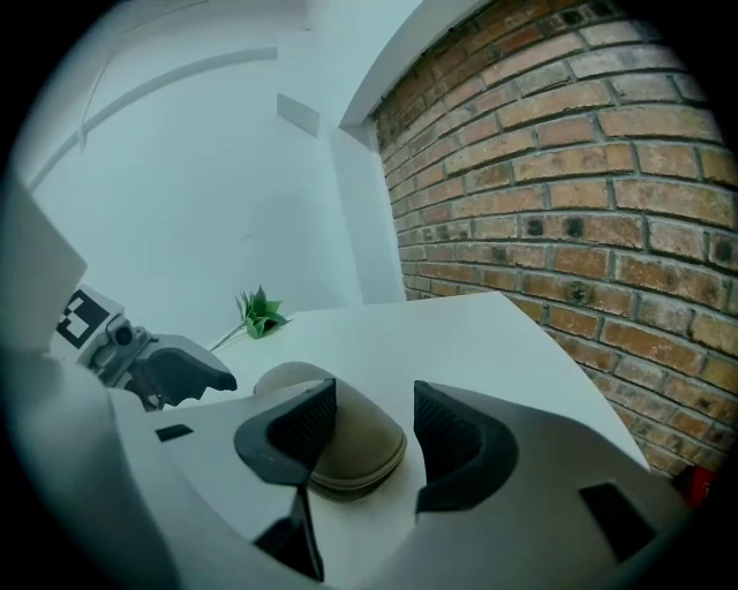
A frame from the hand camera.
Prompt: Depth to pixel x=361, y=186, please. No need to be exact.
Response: around 620 mm

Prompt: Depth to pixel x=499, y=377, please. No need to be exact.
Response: around 161 mm

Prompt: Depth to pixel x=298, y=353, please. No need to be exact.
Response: around 301 mm

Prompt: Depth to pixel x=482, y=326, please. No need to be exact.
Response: around 261 mm

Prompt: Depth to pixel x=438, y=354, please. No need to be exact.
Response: around 229 mm

